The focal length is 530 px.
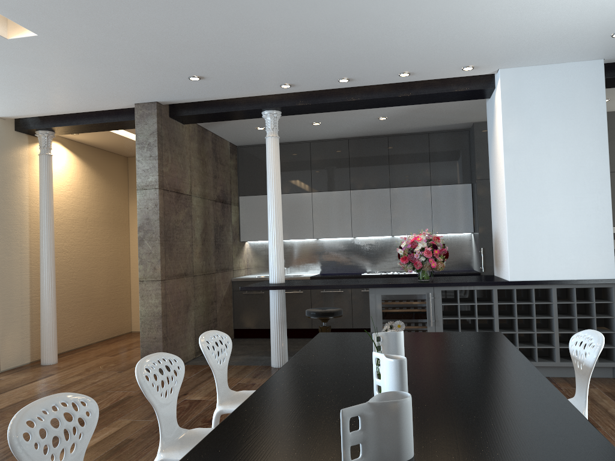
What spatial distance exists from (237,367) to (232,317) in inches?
79.8

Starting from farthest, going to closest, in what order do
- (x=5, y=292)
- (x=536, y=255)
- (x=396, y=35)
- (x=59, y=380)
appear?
(x=5, y=292)
(x=59, y=380)
(x=536, y=255)
(x=396, y=35)

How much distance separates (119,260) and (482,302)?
19.6ft

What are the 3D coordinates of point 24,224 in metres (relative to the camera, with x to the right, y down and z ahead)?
(-3.54, -0.08, 6.66)

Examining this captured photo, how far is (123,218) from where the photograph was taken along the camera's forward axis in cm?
894

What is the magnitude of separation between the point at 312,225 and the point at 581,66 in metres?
4.33

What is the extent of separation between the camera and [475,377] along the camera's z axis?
2.30 meters

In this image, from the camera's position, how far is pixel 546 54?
483 cm

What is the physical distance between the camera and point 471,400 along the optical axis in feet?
6.45

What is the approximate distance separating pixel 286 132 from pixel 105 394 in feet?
14.0

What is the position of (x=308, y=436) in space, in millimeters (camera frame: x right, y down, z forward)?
(3, 638, 1653)

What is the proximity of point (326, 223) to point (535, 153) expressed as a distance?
3.68m

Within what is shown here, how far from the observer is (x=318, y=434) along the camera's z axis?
1.67 metres

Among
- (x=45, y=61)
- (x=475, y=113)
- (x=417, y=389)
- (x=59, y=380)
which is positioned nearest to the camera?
(x=417, y=389)

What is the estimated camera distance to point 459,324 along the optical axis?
523 cm

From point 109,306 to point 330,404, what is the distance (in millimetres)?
7223

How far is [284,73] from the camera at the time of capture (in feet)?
16.7

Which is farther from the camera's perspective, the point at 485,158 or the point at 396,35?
the point at 485,158

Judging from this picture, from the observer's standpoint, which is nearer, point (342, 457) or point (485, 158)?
point (342, 457)

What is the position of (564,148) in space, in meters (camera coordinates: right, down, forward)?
(2.44, -0.78, 5.04)

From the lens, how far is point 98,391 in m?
5.19

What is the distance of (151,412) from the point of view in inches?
174

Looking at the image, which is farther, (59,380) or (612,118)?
(612,118)
